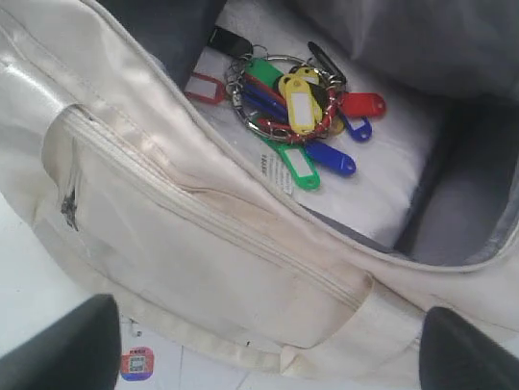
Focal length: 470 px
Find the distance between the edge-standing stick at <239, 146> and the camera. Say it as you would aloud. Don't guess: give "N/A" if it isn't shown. N/A
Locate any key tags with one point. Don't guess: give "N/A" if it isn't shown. <295, 111>
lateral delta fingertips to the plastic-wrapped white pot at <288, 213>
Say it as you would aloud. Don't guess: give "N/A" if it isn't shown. N/A
